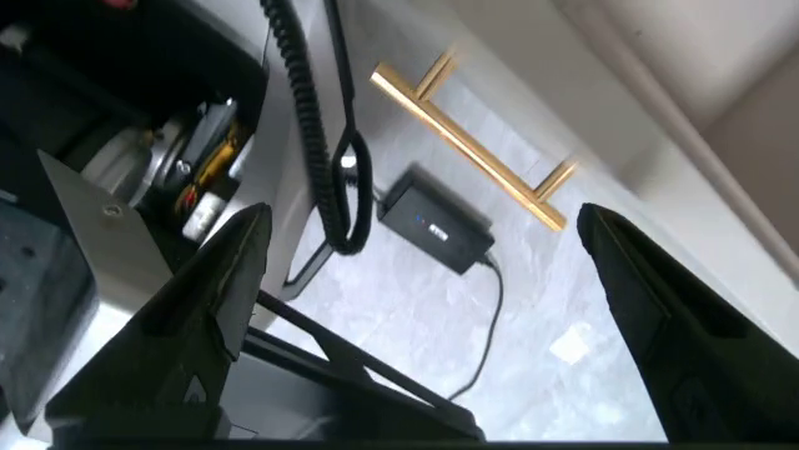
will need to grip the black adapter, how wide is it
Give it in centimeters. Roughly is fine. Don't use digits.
twelve centimetres
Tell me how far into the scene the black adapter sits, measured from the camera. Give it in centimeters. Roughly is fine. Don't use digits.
seventy-seven centimetres
